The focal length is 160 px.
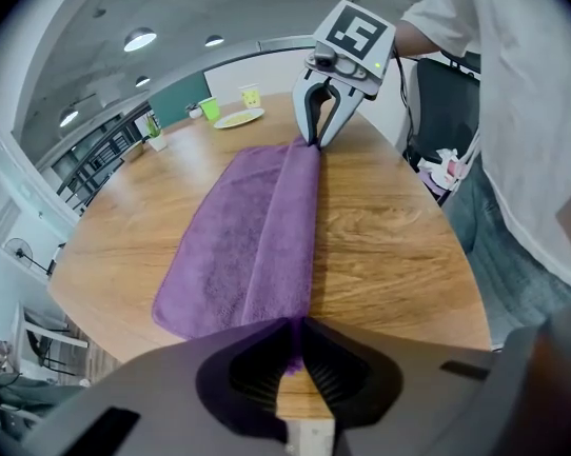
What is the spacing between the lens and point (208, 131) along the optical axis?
1.436 feet

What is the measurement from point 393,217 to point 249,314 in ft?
0.562

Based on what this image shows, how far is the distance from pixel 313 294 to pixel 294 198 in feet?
0.337

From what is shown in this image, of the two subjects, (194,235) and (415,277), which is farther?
(194,235)

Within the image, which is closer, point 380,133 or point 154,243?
point 154,243

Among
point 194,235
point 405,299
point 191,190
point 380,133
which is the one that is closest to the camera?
point 405,299

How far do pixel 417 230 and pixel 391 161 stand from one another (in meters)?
0.134

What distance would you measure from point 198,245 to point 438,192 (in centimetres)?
95.7

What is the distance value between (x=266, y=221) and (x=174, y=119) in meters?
1.126

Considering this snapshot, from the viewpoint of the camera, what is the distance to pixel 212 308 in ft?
0.391

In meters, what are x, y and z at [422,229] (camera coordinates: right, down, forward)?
(0.145, -0.002, 0.134)

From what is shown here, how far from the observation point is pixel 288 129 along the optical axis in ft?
1.071

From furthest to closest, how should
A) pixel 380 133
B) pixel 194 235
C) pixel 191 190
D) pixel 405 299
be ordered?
pixel 380 133 → pixel 191 190 → pixel 194 235 → pixel 405 299

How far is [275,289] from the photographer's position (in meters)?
0.122

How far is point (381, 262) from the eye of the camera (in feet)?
0.400

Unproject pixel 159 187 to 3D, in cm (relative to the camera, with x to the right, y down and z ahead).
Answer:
(-25.3, -8.4, 27.3)

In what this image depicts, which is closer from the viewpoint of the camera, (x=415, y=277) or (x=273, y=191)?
(x=415, y=277)

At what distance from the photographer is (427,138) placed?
62.1cm

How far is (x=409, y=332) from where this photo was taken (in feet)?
0.276

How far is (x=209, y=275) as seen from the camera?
0.455 feet

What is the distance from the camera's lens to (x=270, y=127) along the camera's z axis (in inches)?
13.70

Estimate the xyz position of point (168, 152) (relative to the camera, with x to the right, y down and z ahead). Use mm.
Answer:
(-359, -237, 407)

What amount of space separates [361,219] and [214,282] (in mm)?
157
